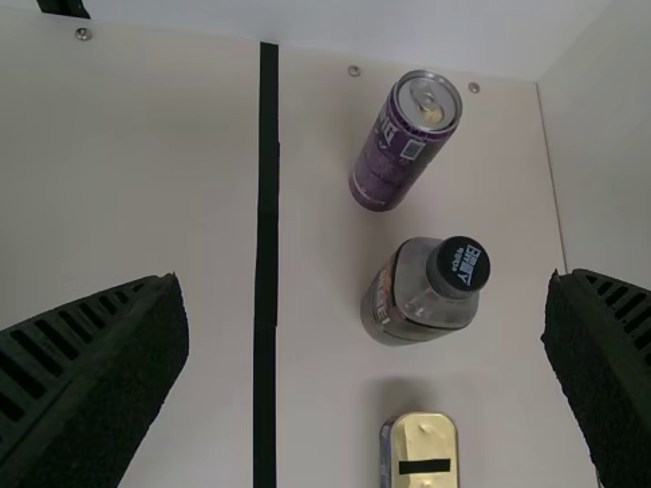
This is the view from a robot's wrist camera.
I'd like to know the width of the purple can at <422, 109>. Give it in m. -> About 0.051 meters
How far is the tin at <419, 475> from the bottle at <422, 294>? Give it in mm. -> About 154 millimeters
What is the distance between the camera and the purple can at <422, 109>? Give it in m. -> About 0.389 meters
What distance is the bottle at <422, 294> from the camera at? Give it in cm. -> About 36.0 centimeters
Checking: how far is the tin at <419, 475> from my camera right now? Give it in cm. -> About 41.0 centimeters
